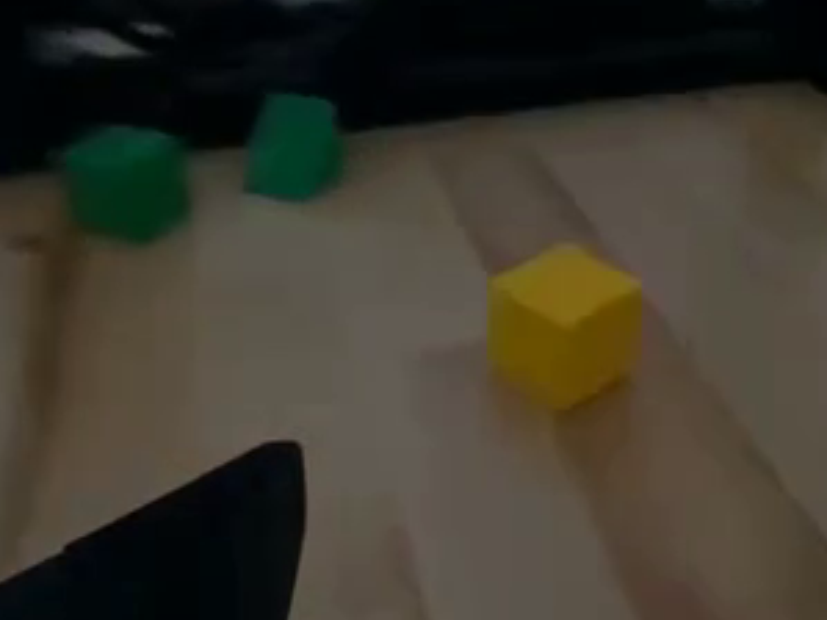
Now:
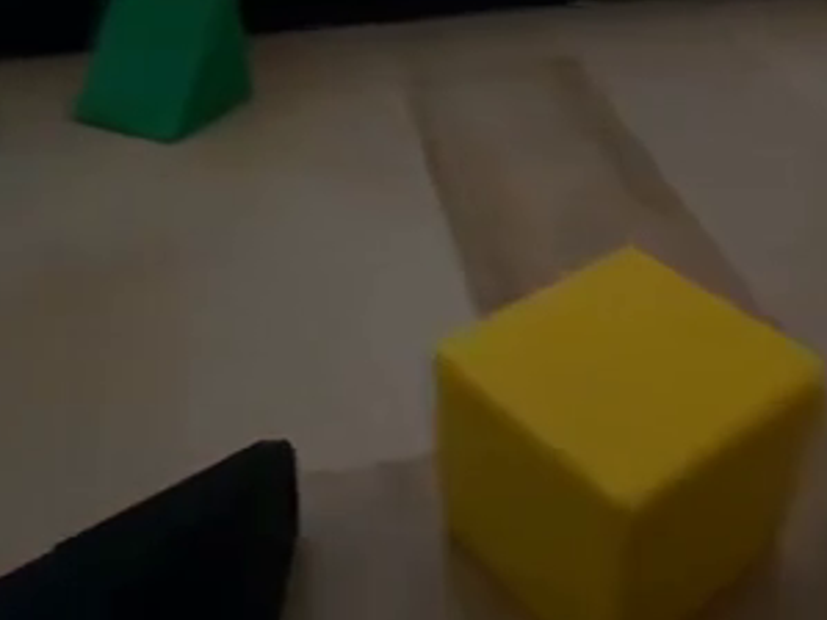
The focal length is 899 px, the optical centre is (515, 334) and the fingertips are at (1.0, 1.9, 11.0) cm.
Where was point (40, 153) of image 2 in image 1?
[230, 210]
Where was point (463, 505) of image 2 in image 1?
[499, 350]
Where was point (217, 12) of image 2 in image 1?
[326, 126]
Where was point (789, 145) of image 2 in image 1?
[659, 196]
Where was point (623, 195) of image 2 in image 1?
[561, 223]
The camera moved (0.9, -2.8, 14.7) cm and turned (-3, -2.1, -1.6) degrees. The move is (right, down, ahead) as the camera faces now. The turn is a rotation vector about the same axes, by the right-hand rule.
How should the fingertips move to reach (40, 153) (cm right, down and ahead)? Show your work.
Match in image 1: (230, 210)
Lens distortion: small
With the camera's turn undone = (230, 210) rotated by (3, 2.1, 1.6) degrees = (268, 156)
Shift in x = 268 - 40 = 228 px
Pixels from centre = 268 - 515 = -247 px
Depth = (focal length * move right - pixels from centre * move ahead) / shift = (899 * 0.9 - (-247) * 14.7) / 228 = (809.1 - (-3630.9)) / 228 = 4440 / 228 = 19.5 cm
Right of the camera = (x - centre x) * depth / focal length = (40 - 515) * 19.5 / 899 = -10.3 cm
Down from the camera = (y - centre y) * depth / focal length = (153 - 334) * 19.5 / 899 = -3.9 cm
Offset = (right, down, depth) - fingertips = (-10.3, -3.9, 19.5) - (1.0, 1.9, 11.0) = (-11.3, -5.8, 8.5) cm
Is that point where the fingertips would close? no
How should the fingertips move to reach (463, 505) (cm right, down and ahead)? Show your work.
Match in image 1: (499, 350)
Lens distortion: small
With the camera's turn undone = (499, 350) rotated by (3, 2.1, 1.6) degrees = (532, 303)
Shift in y = 303 - 505 = -202 px
Pixels from centre = 303 - 334 = -31 px
Depth = (focal length * move down - pixels from centre * move ahead) / shift = (899 * (-2.8) - (-31) * 14.7) / (-202) = (-2517.2 - (-455.7)) / (-202) = -2061.5 / (-202) = 10.2 cm
Right of the camera = (x - centre x) * depth / focal length = (463 - 515) * 10.2 / 899 = -0.6 cm
Down from the camera = (y - centre y) * depth / focal length = (505 - 334) * 10.2 / 899 = 1.9 cm
Offset = (right, down, depth) - fingertips = (-0.6, 1.9, 10.2) - (1.0, 1.9, 11.0) = (-1.6, 0.0, -0.8) cm
Is that point where the fingertips would close? yes
